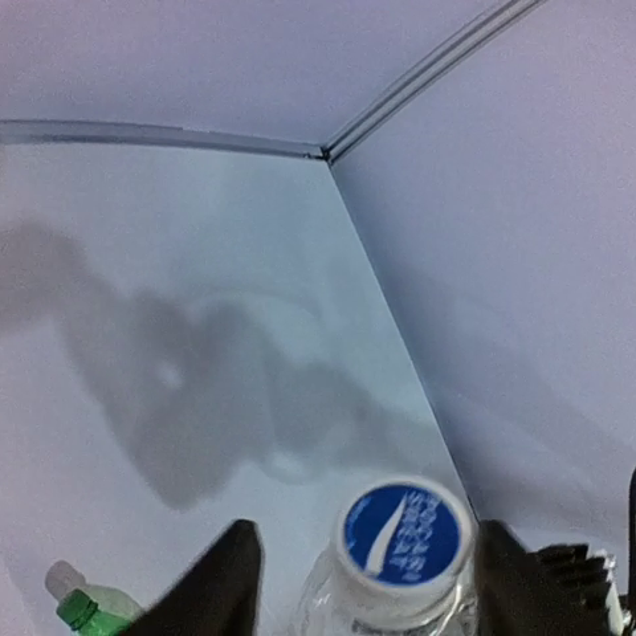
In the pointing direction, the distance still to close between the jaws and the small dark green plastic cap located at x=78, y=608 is 6 cm.
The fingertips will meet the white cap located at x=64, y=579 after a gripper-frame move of 24 cm left, 22 cm down and 8 cm forward.
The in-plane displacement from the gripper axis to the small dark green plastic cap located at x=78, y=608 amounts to 21 cm left and 21 cm down.
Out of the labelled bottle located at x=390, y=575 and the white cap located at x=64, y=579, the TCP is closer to the labelled bottle.
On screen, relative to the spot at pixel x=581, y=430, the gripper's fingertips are lower.
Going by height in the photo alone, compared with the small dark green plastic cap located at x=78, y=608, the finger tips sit higher.
